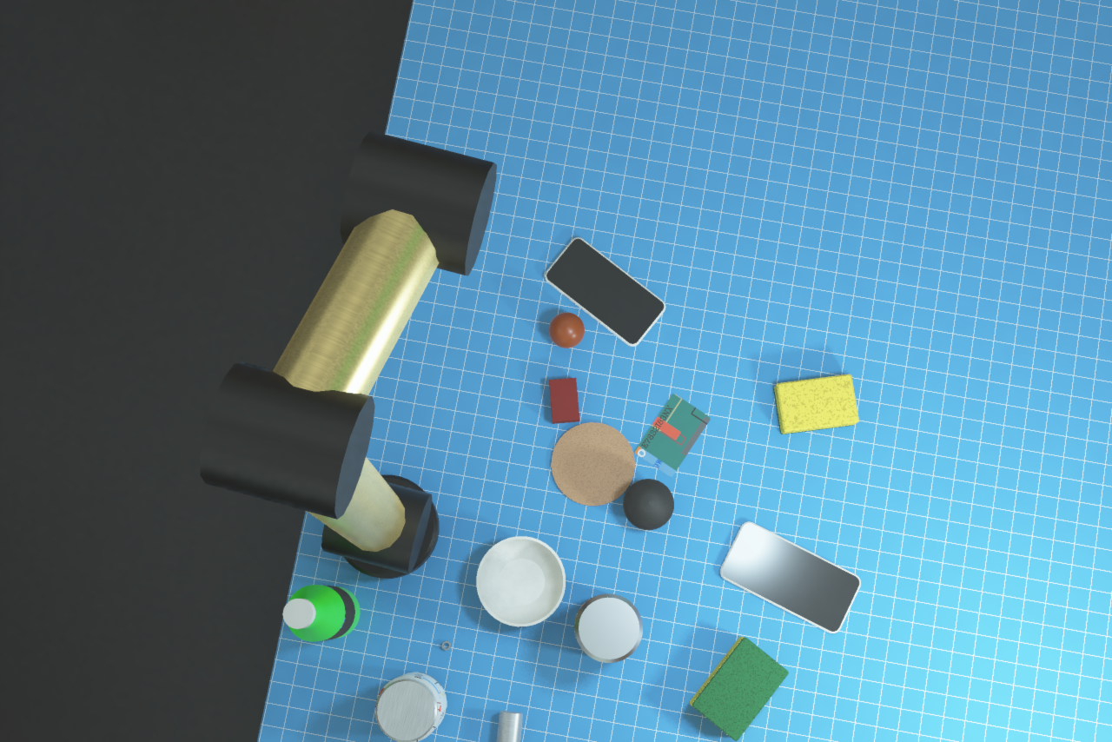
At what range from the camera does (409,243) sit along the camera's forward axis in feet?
3.42

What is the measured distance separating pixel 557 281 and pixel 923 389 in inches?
17.92

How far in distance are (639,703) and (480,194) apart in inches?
30.97

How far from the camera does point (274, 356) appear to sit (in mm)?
2331

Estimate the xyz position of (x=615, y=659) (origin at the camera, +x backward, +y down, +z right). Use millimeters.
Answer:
(-1522, 311, 64)

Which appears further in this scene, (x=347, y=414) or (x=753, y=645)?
(x=753, y=645)

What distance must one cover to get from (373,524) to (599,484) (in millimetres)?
399

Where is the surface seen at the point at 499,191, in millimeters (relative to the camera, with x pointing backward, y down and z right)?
(-1722, -219, -69)

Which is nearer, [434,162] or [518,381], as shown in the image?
[434,162]

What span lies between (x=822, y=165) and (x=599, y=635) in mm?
638

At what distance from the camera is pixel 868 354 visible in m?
1.69

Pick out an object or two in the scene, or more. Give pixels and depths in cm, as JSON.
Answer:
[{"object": "sponge", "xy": [738, 687], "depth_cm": 158.4}, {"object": "ball", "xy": [648, 504], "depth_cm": 159.9}]

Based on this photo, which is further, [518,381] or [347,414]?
[518,381]

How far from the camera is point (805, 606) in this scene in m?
1.63

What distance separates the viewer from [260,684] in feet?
7.36

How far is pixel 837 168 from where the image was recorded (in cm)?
172.5

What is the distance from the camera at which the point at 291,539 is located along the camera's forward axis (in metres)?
2.28

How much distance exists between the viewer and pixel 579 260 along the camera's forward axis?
169.9 cm
